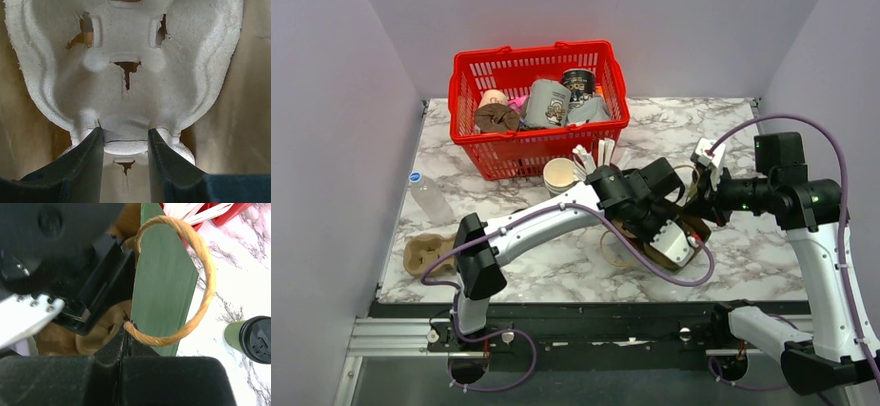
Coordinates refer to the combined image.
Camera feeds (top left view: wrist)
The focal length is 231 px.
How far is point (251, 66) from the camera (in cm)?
10.7
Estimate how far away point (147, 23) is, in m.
0.140
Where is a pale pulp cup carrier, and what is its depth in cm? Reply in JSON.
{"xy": [123, 48], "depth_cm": 14.7}
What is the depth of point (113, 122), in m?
0.142
